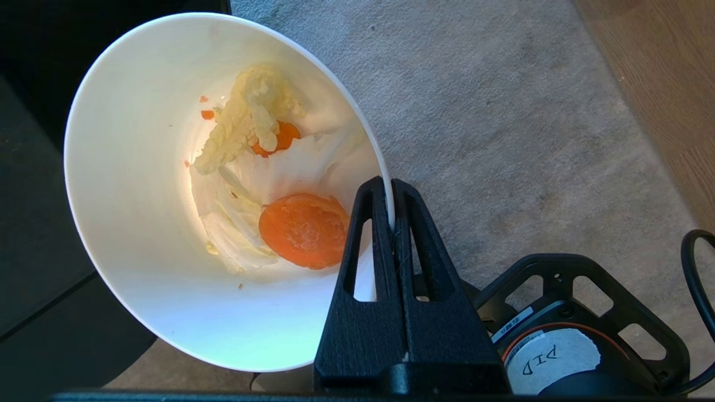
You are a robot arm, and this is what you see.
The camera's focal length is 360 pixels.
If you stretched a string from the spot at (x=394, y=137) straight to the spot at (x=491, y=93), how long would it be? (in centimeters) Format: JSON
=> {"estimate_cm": 20.8}
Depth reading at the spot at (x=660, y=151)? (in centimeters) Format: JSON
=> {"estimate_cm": 68.4}
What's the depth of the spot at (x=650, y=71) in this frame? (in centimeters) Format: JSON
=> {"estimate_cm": 65.8}
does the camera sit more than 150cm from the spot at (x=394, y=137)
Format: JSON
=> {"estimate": false}
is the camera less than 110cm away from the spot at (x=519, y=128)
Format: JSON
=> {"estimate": true}
